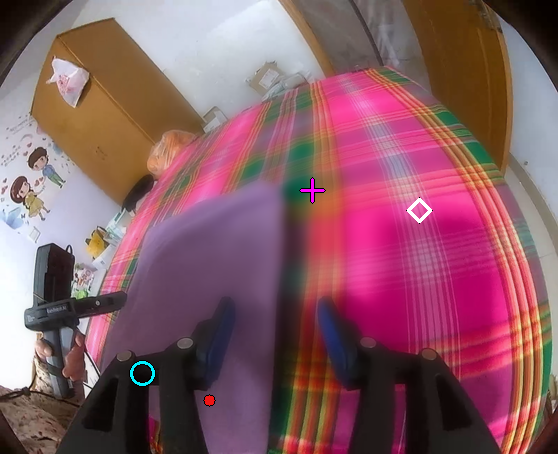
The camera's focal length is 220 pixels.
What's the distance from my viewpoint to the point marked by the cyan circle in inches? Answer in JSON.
{"value_in": 2.4}

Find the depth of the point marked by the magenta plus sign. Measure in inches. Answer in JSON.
{"value_in": 8.4}

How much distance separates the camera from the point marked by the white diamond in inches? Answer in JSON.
{"value_in": 5.6}

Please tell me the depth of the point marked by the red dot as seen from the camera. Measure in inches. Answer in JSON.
{"value_in": 4.4}

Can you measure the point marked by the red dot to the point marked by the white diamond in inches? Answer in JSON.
{"value_in": 8.2}

